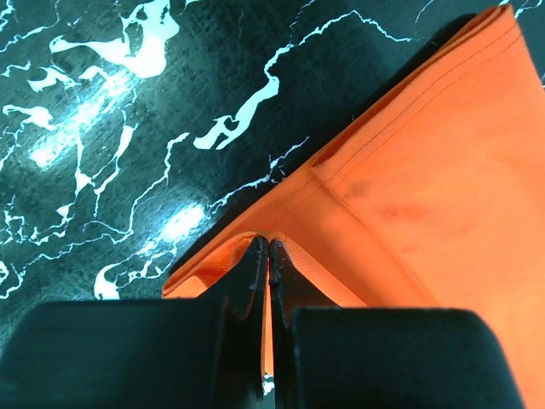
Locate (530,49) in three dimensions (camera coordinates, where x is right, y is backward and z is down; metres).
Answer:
(0.134, -0.171, -0.082)

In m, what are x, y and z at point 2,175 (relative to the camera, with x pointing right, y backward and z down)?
(-0.134, -0.162, -0.016)

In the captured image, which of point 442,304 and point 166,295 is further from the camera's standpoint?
point 442,304

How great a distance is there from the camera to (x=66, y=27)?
0.14m

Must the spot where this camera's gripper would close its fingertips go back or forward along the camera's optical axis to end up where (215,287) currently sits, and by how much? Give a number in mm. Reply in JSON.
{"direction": "back", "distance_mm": 57}

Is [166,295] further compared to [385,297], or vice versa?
[385,297]

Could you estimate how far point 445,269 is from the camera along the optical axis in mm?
212

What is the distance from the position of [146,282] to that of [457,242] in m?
0.19

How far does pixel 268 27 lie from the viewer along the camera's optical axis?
0.502ft

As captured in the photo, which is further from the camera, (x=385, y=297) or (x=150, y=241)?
(x=385, y=297)

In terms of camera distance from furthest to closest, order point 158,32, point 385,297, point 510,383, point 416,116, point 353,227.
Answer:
1. point 385,297
2. point 353,227
3. point 416,116
4. point 158,32
5. point 510,383

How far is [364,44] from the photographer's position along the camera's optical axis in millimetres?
160

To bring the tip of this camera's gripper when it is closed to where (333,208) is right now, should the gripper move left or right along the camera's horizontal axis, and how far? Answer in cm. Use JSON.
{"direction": "right", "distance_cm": 3.6}

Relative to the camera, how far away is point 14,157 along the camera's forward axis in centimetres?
16.0

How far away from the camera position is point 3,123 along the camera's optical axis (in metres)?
0.15

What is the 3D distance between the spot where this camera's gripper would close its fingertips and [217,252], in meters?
0.04

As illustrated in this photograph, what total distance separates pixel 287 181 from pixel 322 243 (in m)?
0.04

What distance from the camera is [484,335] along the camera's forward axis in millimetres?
32

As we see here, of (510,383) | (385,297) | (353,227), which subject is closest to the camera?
(510,383)

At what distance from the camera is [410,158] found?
7.13 inches

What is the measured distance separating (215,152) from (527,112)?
171mm

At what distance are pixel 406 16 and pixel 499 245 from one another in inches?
5.94

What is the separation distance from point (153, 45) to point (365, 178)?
4.90 inches

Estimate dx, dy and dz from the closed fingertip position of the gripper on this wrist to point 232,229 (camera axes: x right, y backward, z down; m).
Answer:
(-0.021, -0.036, -0.007)

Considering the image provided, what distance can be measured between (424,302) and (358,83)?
0.15m

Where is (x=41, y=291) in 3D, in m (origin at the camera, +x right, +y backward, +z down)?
(-0.132, -0.187, 0.048)

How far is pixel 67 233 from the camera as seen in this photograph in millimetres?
176
